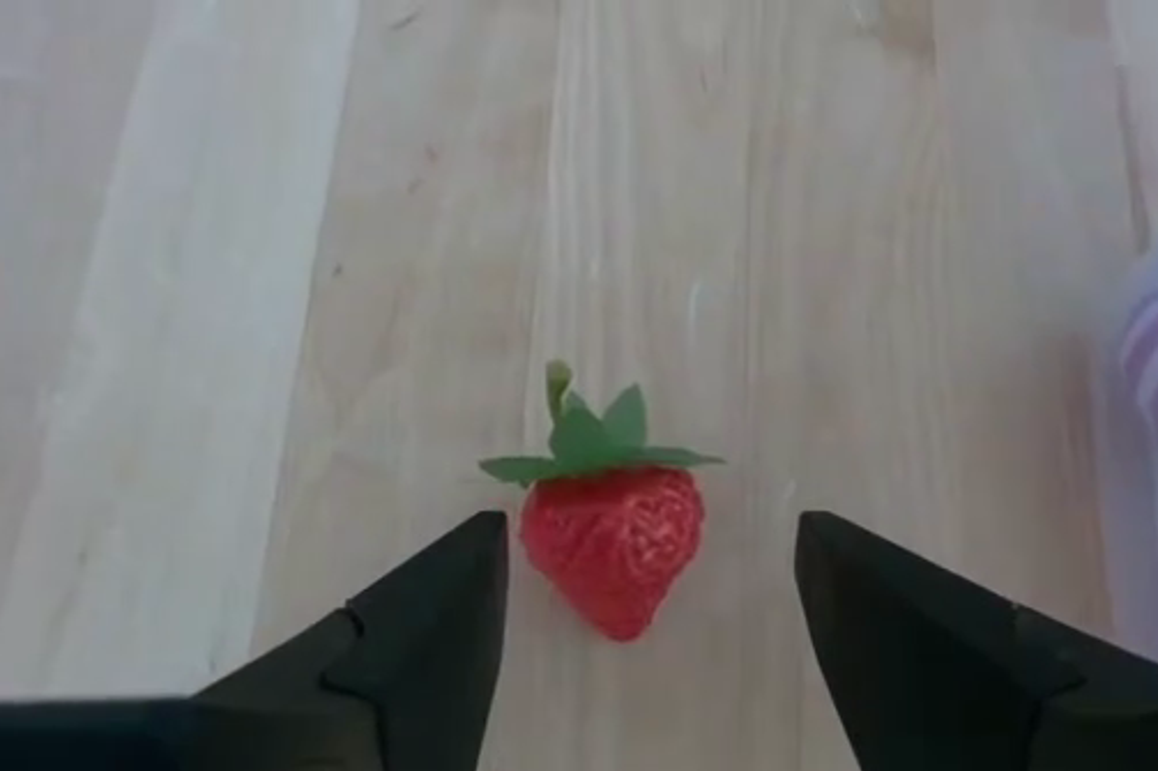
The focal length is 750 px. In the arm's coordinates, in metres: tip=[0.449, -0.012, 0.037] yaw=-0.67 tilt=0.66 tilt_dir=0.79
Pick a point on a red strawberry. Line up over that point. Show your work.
Red strawberry: at (615, 525)
Going straight down, the gripper lands at: (647, 560)
Gap right in the image ≈ -0.005 m
Gap up in the image ≈ 0.005 m
Image right, in the arm's axes = (cos(yaw), sin(yaw)) = (cos(-0.67), sin(-0.67)) = (0.784, -0.621)
Image up, in the arm's axes = (-sin(yaw), cos(yaw)) = (0.621, 0.784)
Move = gap right × image right + gap up × image up = -0.005 × (0.784, -0.621) + 0.005 × (0.621, 0.784) = (-0.001, 0.007) m
Target = tip + move = (0.449, -0.012) + (-0.001, 0.007) = (0.448, -0.005) m
Length of the move = √((-0.001)² + 0.007²) = 0.007 m
Lined up to begin with (within 0.02 m)? 0.007 < 0.02, so yes
